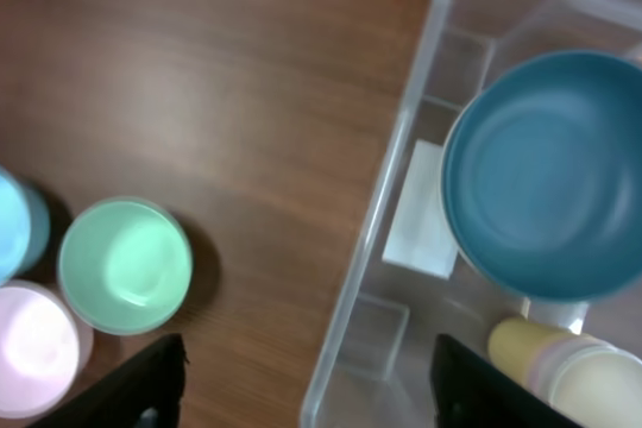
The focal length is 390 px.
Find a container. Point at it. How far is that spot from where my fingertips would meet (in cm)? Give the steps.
Where the fingertips would meet: pixel (306, 351), depth: about 9.5 cm
Container: pixel (126, 260), depth: about 38.7 cm
Forward = object depth - fingertip depth = 38.7 - 9.5 = 29.2 cm
Right of the fingertips: about -18.4 cm
Down from the fingertips: about 1.2 cm
Straight-line distance = sqrt(forward^2 + right^2 + down^2) = sqrt(29.2^2 + (-18.4)^2 + 1.2^2) = 34.5 cm
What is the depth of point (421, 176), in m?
0.384
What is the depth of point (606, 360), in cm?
26.0
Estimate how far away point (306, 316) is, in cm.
38.7
